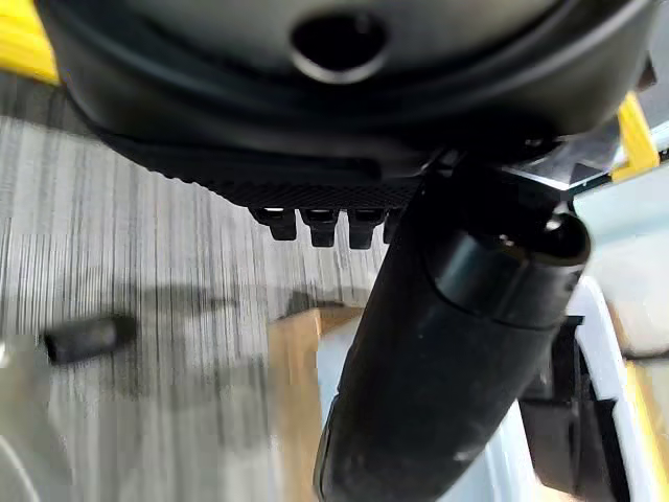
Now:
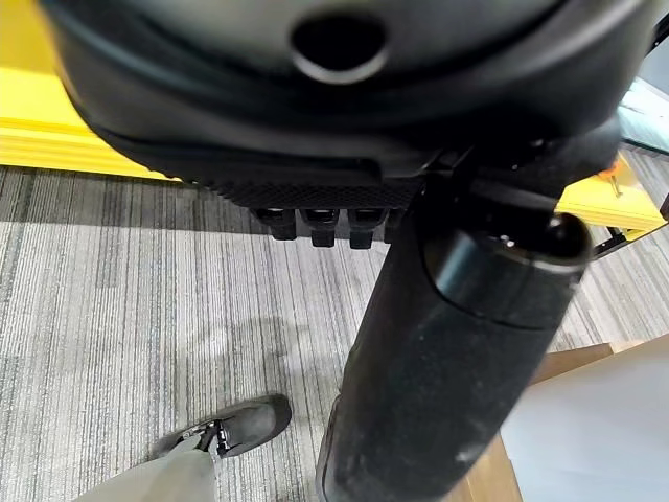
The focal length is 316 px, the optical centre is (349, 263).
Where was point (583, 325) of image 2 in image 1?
hidden
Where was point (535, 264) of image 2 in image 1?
on the gripper
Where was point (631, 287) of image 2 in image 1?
hidden
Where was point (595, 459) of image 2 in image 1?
hidden
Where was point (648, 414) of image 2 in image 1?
hidden
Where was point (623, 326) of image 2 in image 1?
hidden
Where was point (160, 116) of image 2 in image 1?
on the gripper
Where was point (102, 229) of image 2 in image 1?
out of view
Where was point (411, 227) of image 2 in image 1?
on the gripper
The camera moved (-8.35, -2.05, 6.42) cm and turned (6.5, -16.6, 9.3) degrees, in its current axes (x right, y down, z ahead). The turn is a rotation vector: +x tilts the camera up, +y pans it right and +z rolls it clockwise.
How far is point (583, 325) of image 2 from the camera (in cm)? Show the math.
Match in image 1: hidden, so can't triangulate
Estimated depth ≈ 82.4 cm
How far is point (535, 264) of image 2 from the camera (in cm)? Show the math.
Match in image 1: it moves with the camera, so can't triangulate
Estimated depth ≈ 6.4 cm
